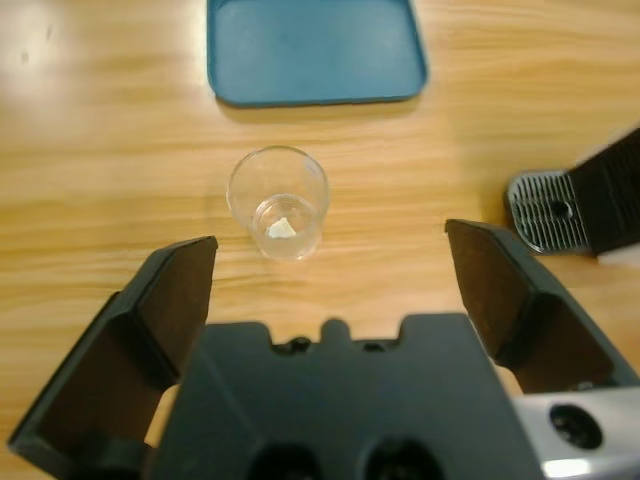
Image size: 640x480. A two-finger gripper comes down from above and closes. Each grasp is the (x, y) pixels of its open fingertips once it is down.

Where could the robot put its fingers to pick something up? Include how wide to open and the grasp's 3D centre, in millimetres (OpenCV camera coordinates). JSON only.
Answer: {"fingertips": [[224, 215], [336, 197]], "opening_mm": 90, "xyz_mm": [-36, -42, 236]}

